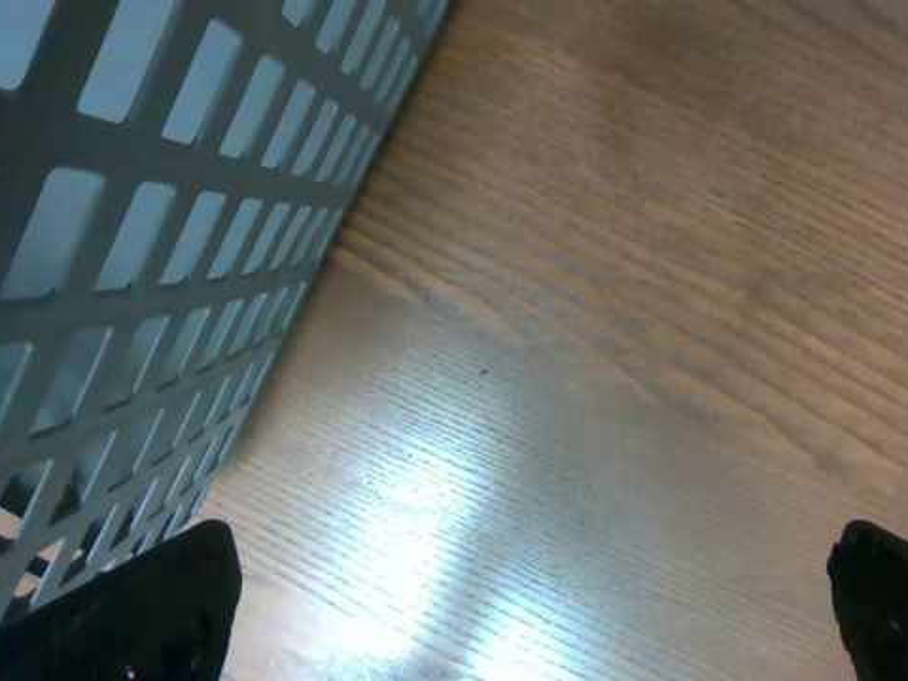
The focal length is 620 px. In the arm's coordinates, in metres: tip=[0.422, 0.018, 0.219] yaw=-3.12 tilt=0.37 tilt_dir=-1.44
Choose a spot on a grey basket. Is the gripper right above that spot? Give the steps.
Grey basket: pixel (152, 131)
Spot straight below the gripper: (543, 367)
Error right in the image ≈ -0.079 m
Error up in the image ≈ 0.073 m
Image right, in the arm's axes = (cos(yaw), sin(yaw)) = (cos(-3.12), sin(-3.12)) = (-1.000, -0.022)
Image up, in the arm's axes = (-sin(yaw), cos(yaw)) = (0.022, -1.000)
Move = error right × image right + error up × image up = -0.079 × (-1.000, -0.022) + 0.073 × (0.022, -1.000) = (0.081, -0.071) m
Goal = tip + move = (0.422, 0.018) + (0.081, -0.071) = (0.503, -0.053) m
Distance to move = √(0.081² + (-0.071)²) = 0.108 m
Lined up (within 0.02 m)? 0.108 ≥ 0.02, so no
